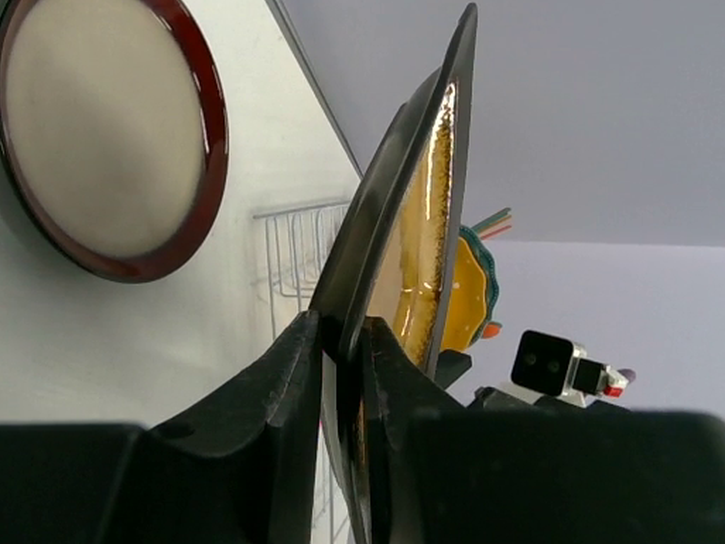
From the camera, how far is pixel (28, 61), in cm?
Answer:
That's 28.5 cm.
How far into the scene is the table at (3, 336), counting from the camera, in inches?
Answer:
11.3 in or so.
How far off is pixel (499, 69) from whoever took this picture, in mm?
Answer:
Roughly 620 mm from the viewpoint.
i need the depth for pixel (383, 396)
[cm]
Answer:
Close to 8.8 cm.
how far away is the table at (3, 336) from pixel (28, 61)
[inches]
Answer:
I'd say 5.7 in.
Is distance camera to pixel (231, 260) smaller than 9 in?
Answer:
no
